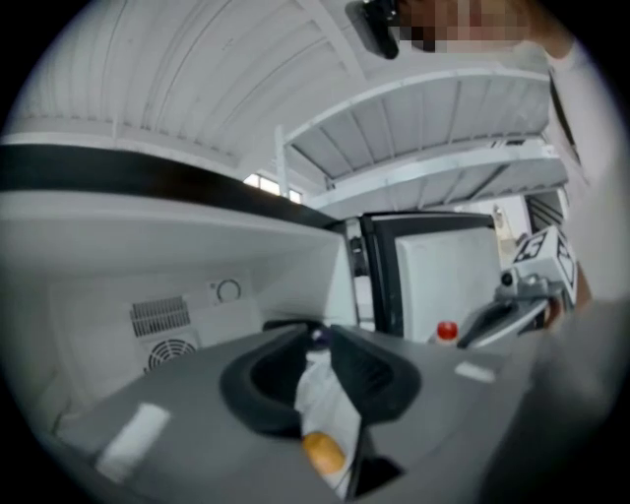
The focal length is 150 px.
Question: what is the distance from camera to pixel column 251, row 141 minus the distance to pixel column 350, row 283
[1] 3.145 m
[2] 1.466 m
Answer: [2] 1.466 m

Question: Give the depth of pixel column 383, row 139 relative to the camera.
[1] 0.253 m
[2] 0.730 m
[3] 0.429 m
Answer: [2] 0.730 m

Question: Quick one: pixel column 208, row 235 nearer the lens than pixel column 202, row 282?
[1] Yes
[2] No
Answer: [1] Yes

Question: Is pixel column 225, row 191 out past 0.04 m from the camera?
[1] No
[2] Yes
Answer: [2] Yes

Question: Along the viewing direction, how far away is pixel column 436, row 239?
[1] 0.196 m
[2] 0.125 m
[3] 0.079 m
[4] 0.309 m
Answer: [1] 0.196 m

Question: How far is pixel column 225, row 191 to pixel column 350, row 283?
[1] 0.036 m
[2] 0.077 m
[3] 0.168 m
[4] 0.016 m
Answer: [3] 0.168 m

